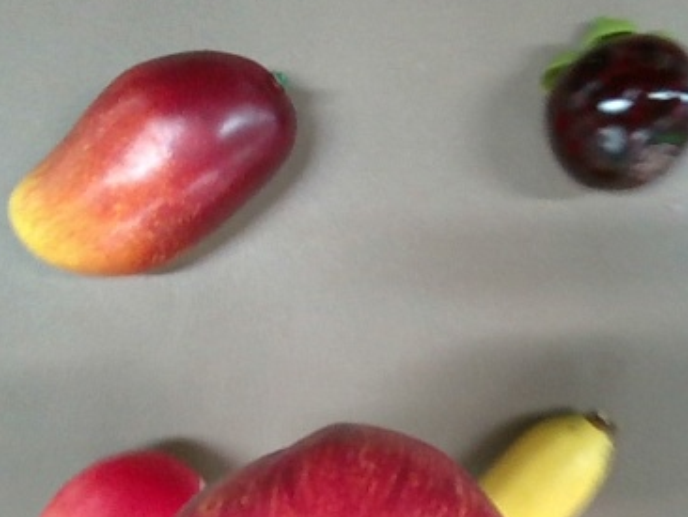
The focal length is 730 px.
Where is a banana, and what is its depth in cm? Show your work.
Pixel: (551, 470)
Edge pixels: (514, 443), (585, 507)
Size in pixels = √((585 − 514)² + (507 − 443)²) = 96 px
Actual size ≈ 4.1 cm
Depth = focal length × actual size ÷ size in pixels = 730 × 4.1 ÷ 96 = 31.2 cm
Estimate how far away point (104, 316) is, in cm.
33.2
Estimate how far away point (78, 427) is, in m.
0.339
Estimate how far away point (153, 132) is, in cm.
26.3
